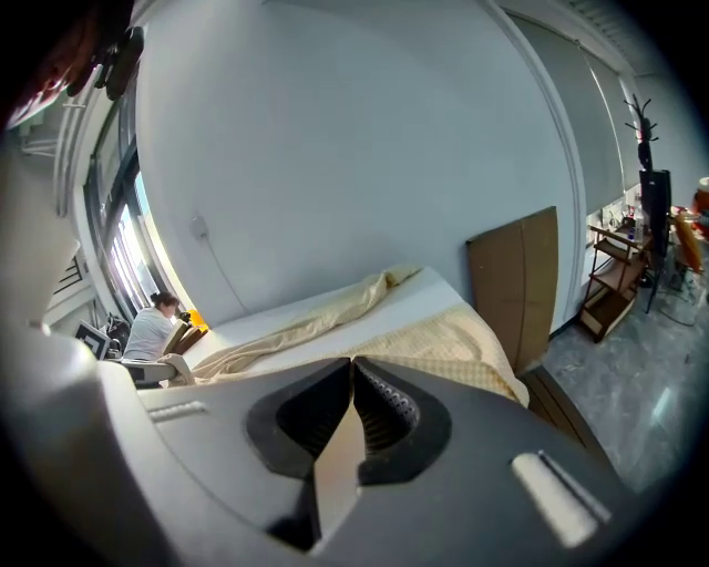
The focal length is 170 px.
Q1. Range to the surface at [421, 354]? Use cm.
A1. 19.6 centimetres.

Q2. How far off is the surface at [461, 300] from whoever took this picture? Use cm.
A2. 25.3 centimetres.

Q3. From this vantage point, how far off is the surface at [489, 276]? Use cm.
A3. 61.2 centimetres.

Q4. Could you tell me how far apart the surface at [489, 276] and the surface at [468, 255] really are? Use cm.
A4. 14.7 centimetres.

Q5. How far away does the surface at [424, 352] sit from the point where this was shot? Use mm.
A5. 196 millimetres.

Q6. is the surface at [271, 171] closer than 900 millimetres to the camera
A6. Yes.

